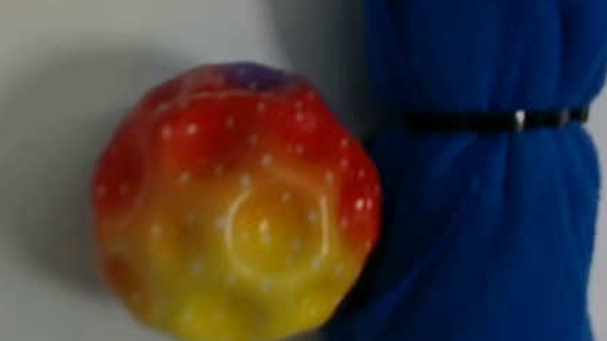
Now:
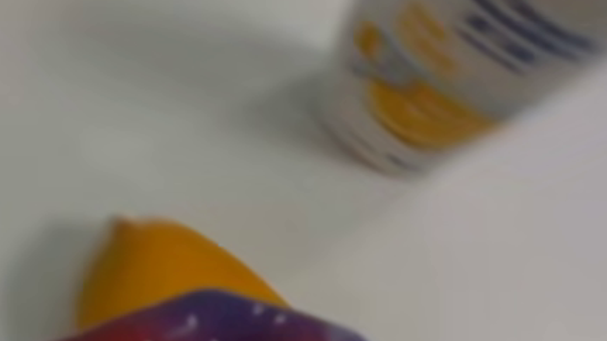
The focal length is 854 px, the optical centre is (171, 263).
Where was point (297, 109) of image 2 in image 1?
out of view
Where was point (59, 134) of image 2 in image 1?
out of view
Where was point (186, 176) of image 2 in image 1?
out of view
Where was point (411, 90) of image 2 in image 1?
out of view
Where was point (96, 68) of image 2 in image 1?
out of view
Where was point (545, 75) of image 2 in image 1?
out of view
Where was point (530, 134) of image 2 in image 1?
out of view
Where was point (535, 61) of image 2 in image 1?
out of view
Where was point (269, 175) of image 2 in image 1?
out of view
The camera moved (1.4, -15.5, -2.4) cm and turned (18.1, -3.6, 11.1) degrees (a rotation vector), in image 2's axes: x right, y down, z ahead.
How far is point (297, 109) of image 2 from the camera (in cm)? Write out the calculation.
In image 1: out of view, so can't triangulate
Estimated depth ~ 30.1 cm
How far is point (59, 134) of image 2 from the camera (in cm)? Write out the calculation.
In image 1: out of view, so can't triangulate
Estimated depth ~ 29.0 cm
